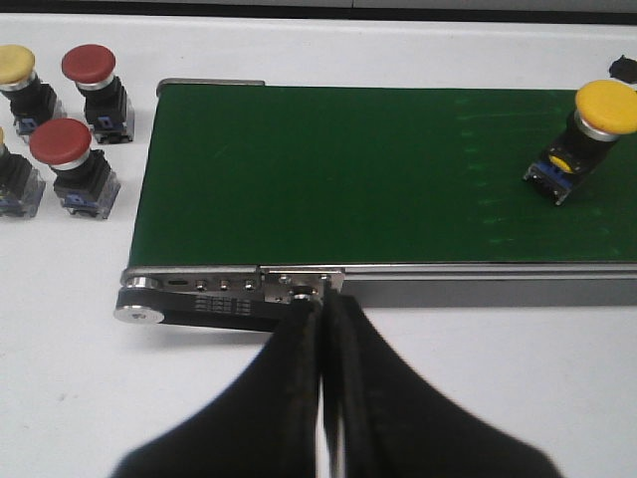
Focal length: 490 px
In camera coordinates, the spot at column 406, row 370 has a depth of 0.083 m.
The spot at column 186, row 302 has a depth from the camera of 0.284 m.
Between the spot at column 326, row 103 and the spot at column 605, row 149, the one that comes first in depth is the spot at column 605, row 149.
Relative to the camera, the spot at column 513, row 416 sits at a depth of 0.320 m.
From the lens, the spot at column 252, row 106 is about 0.357 m away.
